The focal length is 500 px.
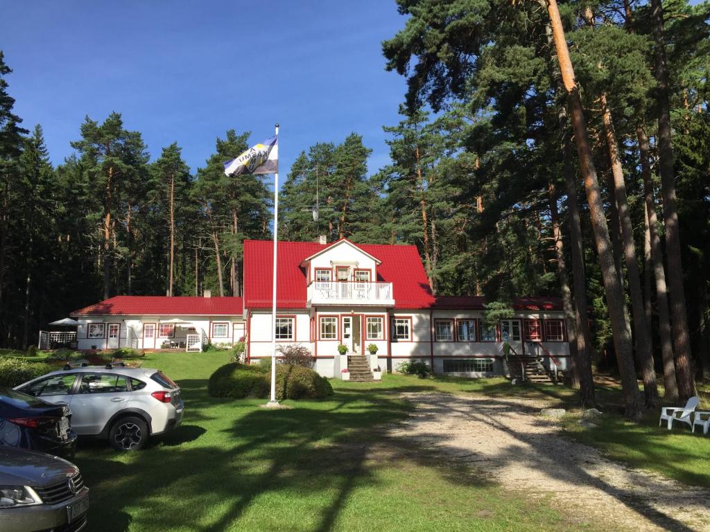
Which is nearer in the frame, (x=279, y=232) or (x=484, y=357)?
(x=484, y=357)

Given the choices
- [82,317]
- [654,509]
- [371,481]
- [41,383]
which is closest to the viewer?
[654,509]

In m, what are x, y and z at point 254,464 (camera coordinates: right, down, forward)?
(-1.79, 3.52, 8.91)

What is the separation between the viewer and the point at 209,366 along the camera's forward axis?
32531 mm

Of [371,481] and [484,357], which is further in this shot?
[484,357]

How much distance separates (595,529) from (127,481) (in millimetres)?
6511

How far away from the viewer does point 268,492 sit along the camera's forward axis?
7160mm

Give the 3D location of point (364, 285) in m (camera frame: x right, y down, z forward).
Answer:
(0.55, 1.12, 29.53)

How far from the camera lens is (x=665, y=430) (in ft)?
41.3

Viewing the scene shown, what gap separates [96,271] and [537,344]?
48.0m

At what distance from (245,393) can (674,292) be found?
589 inches

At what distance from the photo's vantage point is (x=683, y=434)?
39.2 ft

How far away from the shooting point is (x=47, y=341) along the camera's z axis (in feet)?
128

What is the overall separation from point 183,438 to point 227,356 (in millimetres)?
26776

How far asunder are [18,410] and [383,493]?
16.8 feet

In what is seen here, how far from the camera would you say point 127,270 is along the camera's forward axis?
193 ft

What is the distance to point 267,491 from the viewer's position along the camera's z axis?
723cm

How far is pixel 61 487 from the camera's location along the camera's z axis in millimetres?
4773

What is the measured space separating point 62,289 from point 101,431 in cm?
4555

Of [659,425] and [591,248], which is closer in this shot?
[659,425]

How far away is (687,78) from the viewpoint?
2489cm

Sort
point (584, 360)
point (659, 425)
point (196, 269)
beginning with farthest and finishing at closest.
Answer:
point (196, 269) > point (584, 360) > point (659, 425)

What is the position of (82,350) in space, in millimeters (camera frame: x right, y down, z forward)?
(-20366, 6340, 37531)
